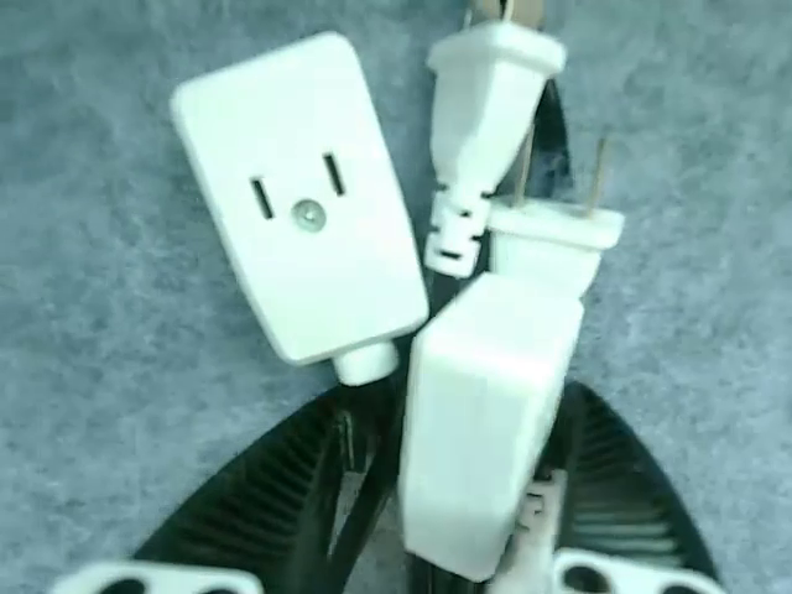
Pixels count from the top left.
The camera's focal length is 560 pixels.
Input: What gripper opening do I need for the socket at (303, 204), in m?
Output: Roughly 0.029 m.
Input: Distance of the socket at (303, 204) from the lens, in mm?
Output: Roughly 88 mm.
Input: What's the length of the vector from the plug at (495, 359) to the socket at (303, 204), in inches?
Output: Roughly 1.5 in.
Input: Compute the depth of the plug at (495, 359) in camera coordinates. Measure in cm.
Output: Roughly 8.0 cm.
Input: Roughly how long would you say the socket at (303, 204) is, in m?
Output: Roughly 0.055 m.
